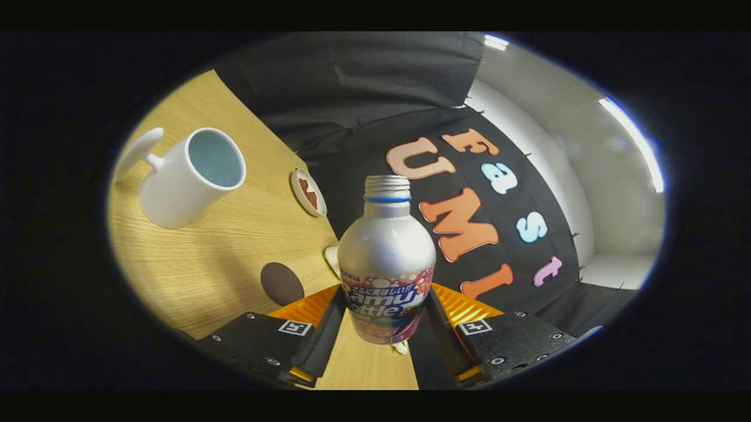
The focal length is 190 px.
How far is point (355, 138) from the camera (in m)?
0.825
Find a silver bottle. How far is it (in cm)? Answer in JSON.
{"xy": [387, 248], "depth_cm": 10.0}
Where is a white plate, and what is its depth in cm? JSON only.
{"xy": [295, 177], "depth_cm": 45.6}
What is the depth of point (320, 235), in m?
0.522
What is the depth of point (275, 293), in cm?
21.5
